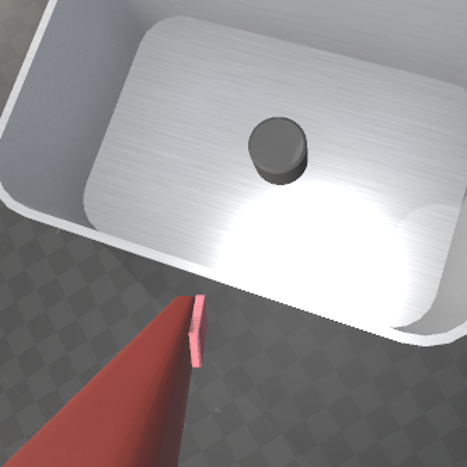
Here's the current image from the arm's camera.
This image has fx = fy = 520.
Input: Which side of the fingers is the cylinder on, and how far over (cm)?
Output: 1.6 centimetres left
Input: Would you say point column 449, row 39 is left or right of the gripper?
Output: right
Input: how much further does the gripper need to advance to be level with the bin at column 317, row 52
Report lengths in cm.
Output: 15.7 centimetres
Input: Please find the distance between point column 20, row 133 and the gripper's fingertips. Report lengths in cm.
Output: 14.1 centimetres
